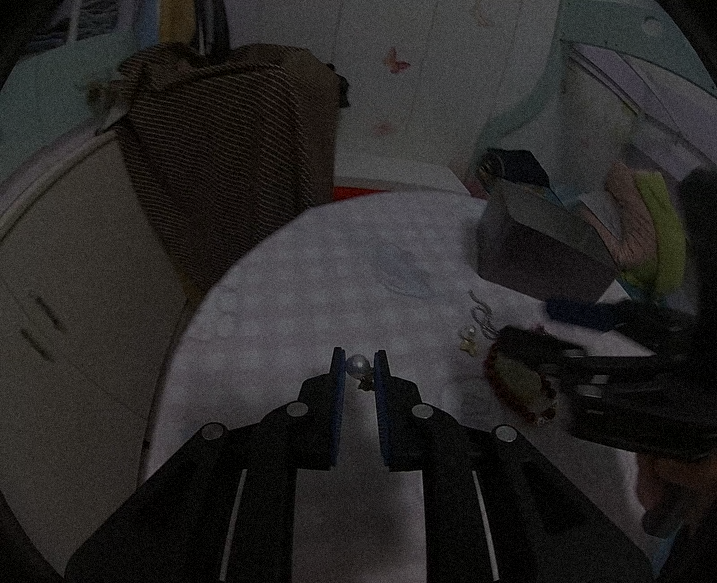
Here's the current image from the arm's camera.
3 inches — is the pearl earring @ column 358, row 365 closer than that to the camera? no
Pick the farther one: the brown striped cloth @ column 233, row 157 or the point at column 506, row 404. brown striped cloth @ column 233, row 157
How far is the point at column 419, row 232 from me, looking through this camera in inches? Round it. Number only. 11
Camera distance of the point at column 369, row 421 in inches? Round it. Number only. 6
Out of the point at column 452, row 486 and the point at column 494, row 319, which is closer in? point at column 452, row 486
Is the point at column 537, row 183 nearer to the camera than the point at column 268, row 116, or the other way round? point at column 268, row 116
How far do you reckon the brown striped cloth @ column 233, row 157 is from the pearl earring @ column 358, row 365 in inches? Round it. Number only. 22
